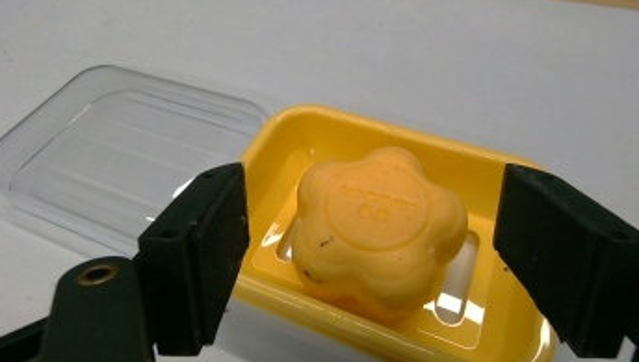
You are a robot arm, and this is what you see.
In this picture, how far from the camera is point (504, 275) (inches)?
6.2
Give me the depth of point (339, 271). Answer in inches.
5.2
What distance is the yellow soap dish @ (502, 344) from the camera at (inches)?
5.5
Estimate the distance from the camera to point (619, 10). Answer in inches.
10.9
